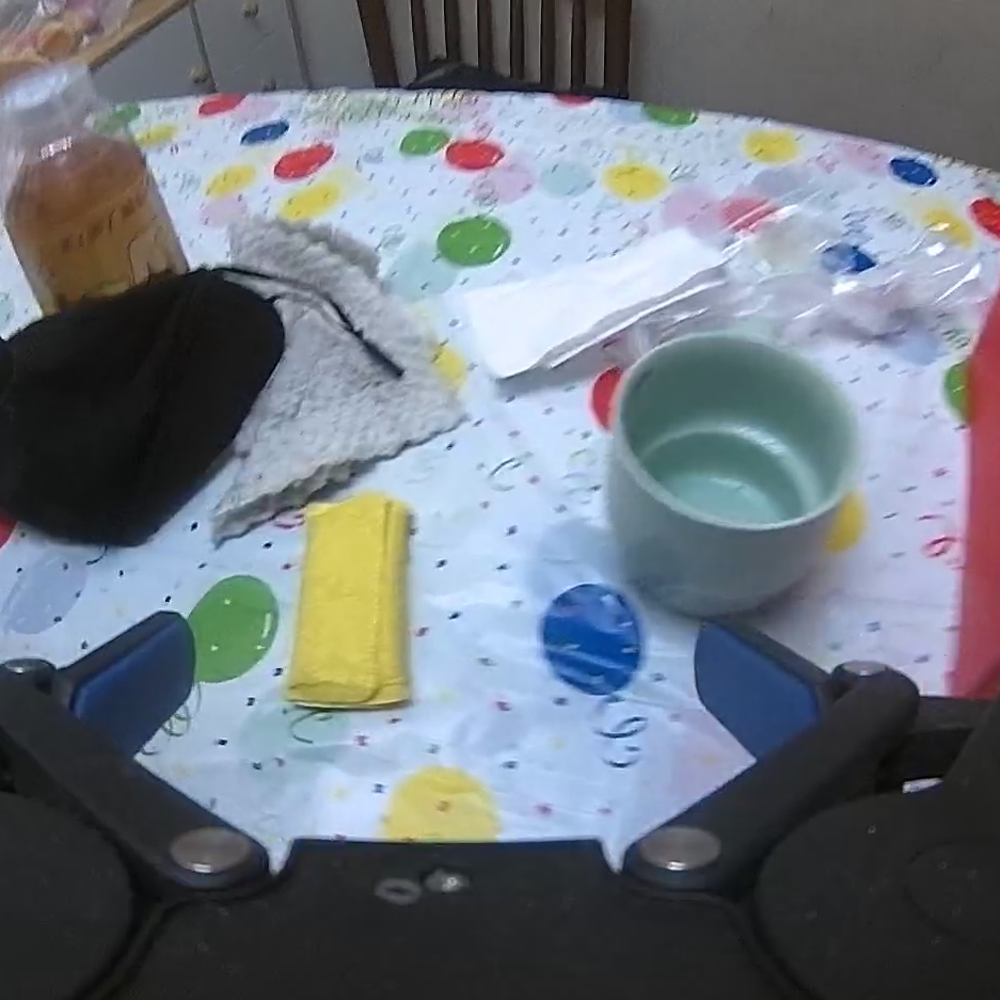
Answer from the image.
Query: Which side should I shove the pale green mug from, right or left, so it slides out of the frame across the closer side edge?
Result: left
Query: Once the photo is flipped left to right, which side of the frame holds the pale green mug, left or right?
Result: left
